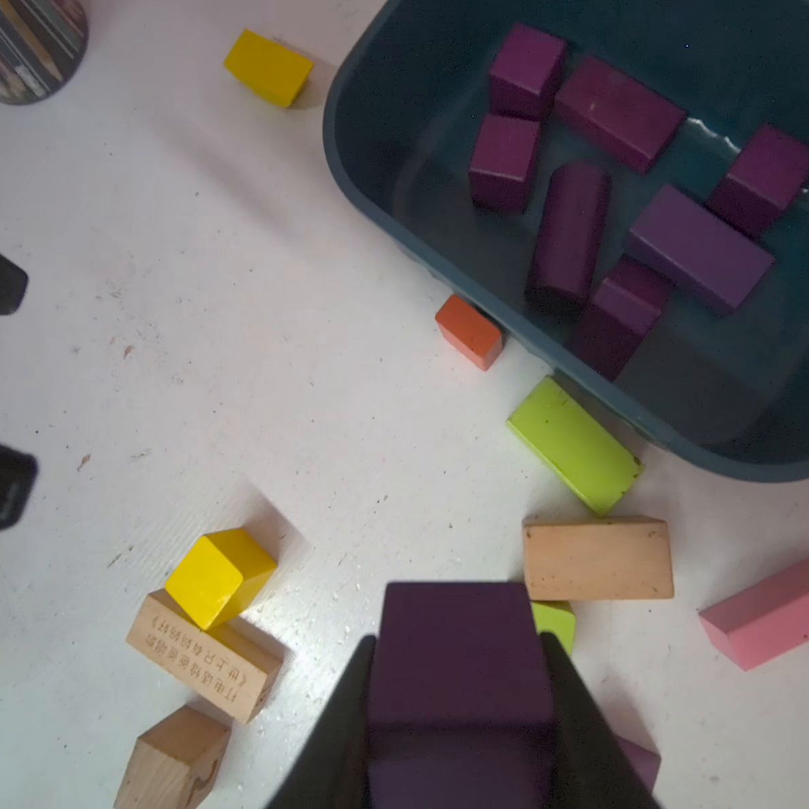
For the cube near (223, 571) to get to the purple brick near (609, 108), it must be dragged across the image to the right.
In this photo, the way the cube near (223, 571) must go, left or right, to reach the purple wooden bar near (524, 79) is right.
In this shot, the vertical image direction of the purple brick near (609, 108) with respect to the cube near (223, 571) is up.
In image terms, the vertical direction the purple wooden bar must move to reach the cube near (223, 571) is down.
